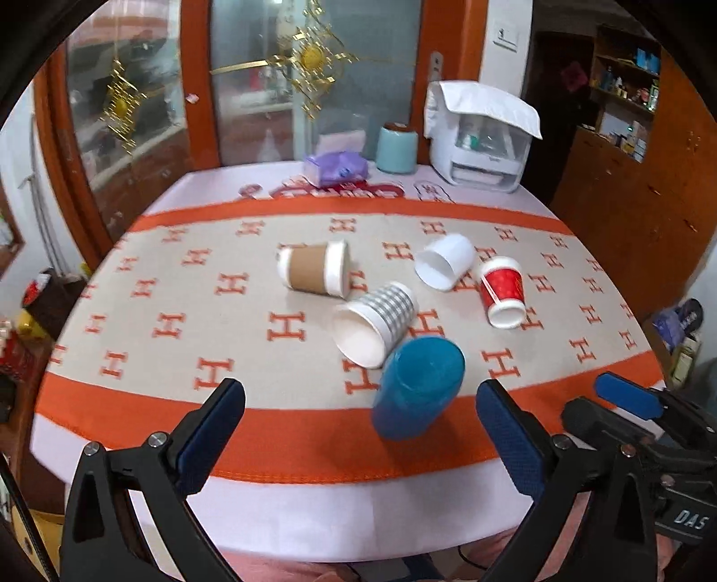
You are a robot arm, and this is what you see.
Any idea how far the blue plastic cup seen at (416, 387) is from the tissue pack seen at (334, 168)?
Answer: 55.9 cm
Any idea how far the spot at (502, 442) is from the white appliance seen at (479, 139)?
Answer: 75.0 cm
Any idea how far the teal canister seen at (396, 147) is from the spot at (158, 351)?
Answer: 68.8 cm
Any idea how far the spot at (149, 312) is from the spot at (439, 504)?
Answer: 44.7 cm
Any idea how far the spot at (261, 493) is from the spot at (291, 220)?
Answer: 44.7 cm
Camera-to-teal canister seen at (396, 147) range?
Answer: 63.4 cm
